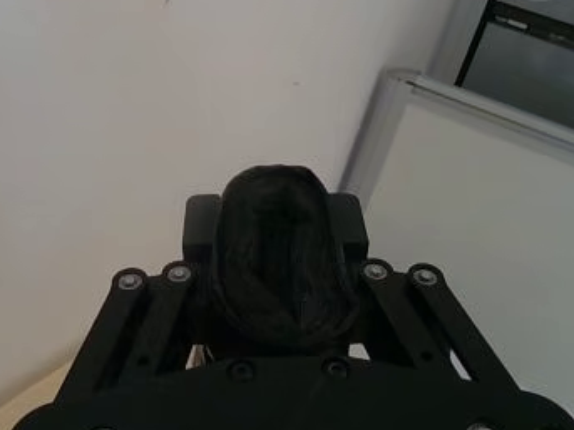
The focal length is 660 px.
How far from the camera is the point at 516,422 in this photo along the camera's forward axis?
11.1cm

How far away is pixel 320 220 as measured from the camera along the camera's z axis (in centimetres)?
16.6

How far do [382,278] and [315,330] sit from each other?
0.066 ft

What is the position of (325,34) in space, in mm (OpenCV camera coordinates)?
(33, -154, 554)

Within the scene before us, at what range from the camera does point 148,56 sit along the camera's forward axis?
13.71 inches

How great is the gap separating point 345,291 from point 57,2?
19.5 centimetres

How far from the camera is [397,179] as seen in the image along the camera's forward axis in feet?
2.555

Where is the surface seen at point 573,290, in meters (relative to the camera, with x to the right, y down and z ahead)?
(0.318, 0.083, 0.758)

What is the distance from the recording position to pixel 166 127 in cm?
40.1

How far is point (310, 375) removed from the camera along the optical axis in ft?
0.379

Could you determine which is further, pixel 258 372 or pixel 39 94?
pixel 39 94

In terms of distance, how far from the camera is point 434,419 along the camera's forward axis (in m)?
0.109

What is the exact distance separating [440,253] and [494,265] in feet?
0.199

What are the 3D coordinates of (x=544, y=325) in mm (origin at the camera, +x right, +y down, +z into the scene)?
(296, 126, 785)

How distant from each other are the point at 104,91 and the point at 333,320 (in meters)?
0.224

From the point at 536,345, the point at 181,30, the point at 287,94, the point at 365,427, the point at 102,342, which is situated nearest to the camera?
the point at 365,427

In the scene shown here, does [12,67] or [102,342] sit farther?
[12,67]

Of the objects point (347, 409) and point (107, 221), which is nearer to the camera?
point (347, 409)

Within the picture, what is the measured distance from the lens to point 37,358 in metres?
0.402

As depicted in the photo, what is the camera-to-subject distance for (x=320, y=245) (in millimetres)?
163

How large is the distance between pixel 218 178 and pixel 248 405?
0.400 meters

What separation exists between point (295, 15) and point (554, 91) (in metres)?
0.542

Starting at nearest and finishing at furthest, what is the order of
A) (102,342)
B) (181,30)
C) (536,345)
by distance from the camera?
1. (102,342)
2. (181,30)
3. (536,345)
